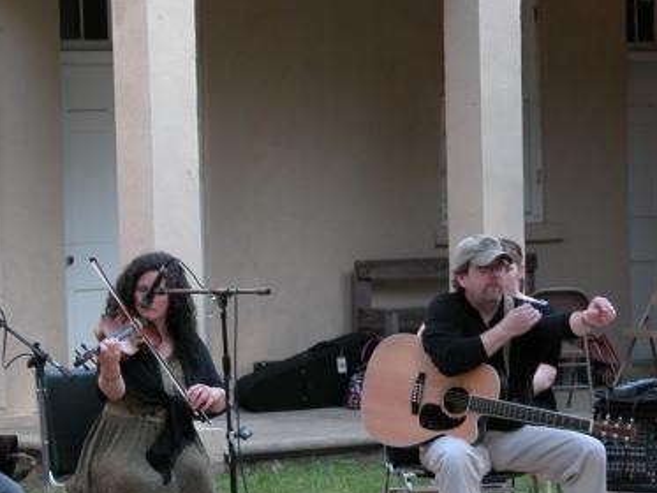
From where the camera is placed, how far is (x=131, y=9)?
57.2 feet

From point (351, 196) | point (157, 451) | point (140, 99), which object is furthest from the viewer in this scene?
point (351, 196)

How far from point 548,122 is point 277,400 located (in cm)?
342

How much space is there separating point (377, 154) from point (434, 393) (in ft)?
32.7

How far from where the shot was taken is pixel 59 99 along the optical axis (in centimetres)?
1968

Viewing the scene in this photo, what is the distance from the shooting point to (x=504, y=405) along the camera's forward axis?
11751 mm

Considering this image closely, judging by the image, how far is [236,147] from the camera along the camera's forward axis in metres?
20.8

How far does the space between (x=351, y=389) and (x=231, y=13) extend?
7.84 feet

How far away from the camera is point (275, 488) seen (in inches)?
666

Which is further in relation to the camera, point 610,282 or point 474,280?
point 610,282

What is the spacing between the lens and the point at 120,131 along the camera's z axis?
57.3ft

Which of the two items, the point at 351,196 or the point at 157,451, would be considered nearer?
the point at 157,451

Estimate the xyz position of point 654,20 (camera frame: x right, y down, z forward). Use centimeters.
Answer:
(224, -156, 2370)

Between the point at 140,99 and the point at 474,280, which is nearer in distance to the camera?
the point at 474,280

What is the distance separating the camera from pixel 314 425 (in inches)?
768

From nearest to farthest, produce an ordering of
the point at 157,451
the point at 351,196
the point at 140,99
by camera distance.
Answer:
the point at 157,451 → the point at 140,99 → the point at 351,196

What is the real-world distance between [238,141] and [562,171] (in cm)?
300

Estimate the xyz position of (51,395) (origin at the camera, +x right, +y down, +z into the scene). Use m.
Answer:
(-0.95, 0.51, 11.76)

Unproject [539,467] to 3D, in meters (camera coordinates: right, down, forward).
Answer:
(0.73, 0.76, 11.84)

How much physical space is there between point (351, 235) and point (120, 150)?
168 inches

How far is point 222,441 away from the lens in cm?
1767

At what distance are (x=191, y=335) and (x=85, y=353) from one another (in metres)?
0.39

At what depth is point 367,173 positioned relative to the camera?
2170 cm
